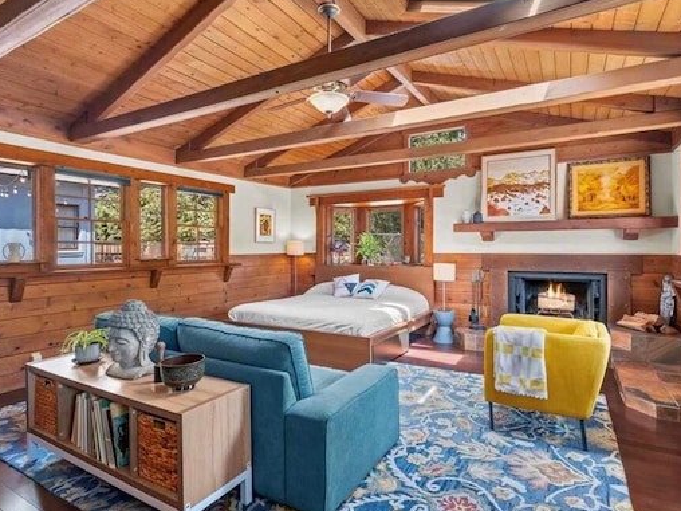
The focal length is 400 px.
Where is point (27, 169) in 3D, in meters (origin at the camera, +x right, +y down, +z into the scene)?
(-3.09, -0.85, 3.99)

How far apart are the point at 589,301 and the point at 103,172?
5950mm

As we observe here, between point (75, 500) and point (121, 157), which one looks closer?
point (75, 500)

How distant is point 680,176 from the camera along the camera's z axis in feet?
13.7

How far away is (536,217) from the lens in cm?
504

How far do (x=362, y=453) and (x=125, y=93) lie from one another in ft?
12.2

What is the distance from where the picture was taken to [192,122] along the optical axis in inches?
191

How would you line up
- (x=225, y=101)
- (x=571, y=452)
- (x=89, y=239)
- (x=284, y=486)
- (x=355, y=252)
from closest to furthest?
(x=284, y=486) < (x=571, y=452) < (x=225, y=101) < (x=89, y=239) < (x=355, y=252)

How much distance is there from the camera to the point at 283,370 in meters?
2.10

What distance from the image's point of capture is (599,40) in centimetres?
277

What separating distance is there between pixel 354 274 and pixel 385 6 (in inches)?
159

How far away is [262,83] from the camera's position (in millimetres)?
2911

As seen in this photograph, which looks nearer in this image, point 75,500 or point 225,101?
point 75,500

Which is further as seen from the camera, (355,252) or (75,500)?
(355,252)

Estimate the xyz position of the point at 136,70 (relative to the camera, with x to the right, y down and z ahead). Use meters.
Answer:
(-1.87, -1.69, 3.67)

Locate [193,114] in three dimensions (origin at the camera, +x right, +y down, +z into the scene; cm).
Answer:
(-125, -120, 342)

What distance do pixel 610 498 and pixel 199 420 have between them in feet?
7.15

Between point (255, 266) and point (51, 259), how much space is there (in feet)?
9.58

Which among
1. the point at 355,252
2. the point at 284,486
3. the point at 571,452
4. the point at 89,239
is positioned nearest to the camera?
the point at 284,486

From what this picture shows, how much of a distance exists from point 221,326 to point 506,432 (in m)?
2.15

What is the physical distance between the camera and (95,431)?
2.18 metres

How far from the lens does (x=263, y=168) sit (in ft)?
20.1

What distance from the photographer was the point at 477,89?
171 inches
